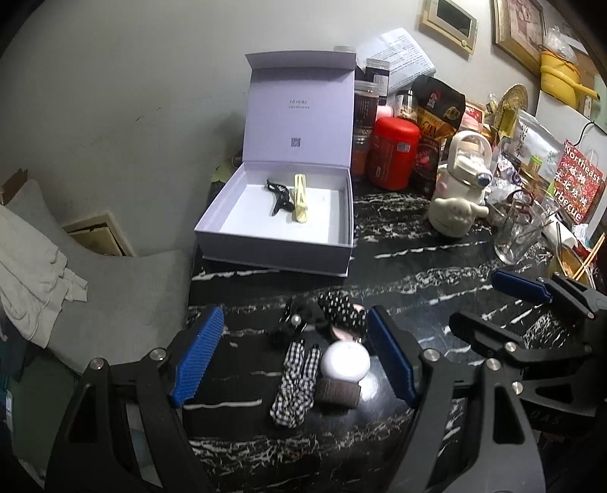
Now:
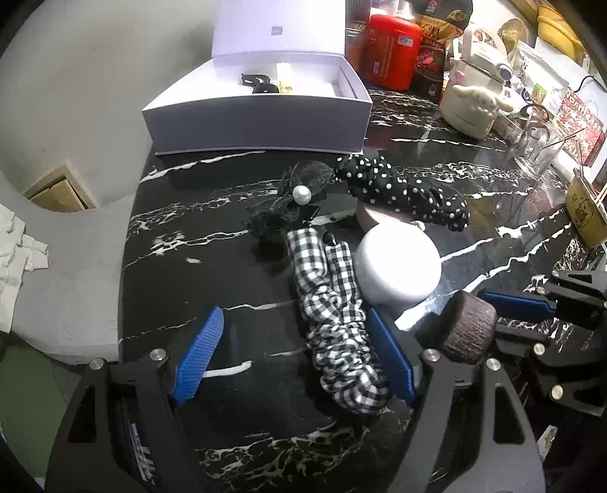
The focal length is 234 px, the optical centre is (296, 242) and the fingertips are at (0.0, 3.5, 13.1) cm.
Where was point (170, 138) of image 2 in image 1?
[215, 251]
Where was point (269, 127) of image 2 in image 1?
[283, 258]
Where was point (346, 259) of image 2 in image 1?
[313, 358]
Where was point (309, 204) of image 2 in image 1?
[300, 324]
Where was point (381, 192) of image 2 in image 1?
[340, 322]
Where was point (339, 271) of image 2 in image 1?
[309, 364]
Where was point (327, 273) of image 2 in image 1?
[300, 365]
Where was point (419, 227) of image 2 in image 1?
[359, 342]
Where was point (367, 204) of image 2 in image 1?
[333, 325]
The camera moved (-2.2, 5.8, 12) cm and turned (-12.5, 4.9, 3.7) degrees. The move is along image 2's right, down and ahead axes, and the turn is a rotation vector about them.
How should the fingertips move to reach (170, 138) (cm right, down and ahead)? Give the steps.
Match in image 1: (215, 251)
Lens distortion: too large to triangulate
Depth ≈ 19.9 cm
Right of the camera ≈ -13.1 cm
Down from the camera ≈ -10.9 cm
Offset = (right, down, depth) − fingertips = (-13.1, -10.9, 19.9) − (0.0, 3.5, 13.1) = (-13.1, -14.4, 6.8) cm
Between the fingers? no
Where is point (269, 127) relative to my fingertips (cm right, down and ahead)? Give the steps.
Match in image 1: (283, 258)
Lens distortion: too large to triangulate
Depth ≈ 19.4 cm
Right of the camera ≈ -2.5 cm
Down from the camera ≈ -10.5 cm
Offset = (right, down, depth) − fingertips = (-2.5, -10.5, 19.4) − (0.0, 3.5, 13.1) = (-2.5, -14.0, 6.3) cm
Between the fingers? no
